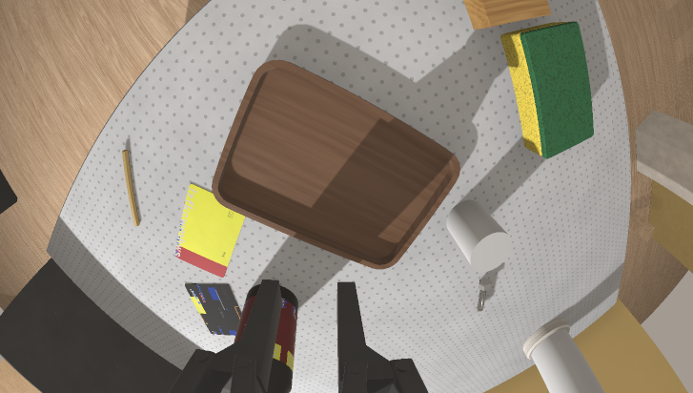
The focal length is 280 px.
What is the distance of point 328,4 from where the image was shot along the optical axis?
157 mm

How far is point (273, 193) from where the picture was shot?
0.692 ft

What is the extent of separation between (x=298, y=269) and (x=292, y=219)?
0.055 meters

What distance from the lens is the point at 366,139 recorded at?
0.198 meters

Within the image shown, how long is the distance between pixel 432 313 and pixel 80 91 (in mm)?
1308

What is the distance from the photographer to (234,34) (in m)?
0.161

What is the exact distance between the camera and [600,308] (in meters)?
0.358

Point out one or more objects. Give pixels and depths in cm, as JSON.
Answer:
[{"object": "cylinder", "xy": [478, 236], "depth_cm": 18.8}, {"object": "card", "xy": [215, 306], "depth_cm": 26.7}, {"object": "bolt", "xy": [483, 287], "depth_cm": 26.3}, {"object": "sponge", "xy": [550, 86], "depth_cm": 15.6}, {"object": "tray", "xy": [330, 167], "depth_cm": 20.5}]

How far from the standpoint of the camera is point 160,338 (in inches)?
11.68

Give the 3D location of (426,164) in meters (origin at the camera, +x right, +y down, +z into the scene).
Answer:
(0.061, -0.024, 0.209)

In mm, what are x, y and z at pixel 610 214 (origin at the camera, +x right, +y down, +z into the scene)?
(345, 22, 255)

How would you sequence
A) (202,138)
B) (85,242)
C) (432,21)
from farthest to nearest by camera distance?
(85,242) → (202,138) → (432,21)

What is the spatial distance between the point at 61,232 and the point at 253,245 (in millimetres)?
265

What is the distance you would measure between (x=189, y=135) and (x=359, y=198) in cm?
14.1

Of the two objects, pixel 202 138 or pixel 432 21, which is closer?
pixel 432 21

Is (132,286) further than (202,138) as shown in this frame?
Yes

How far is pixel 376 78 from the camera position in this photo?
182mm

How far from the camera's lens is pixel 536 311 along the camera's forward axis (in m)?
0.318
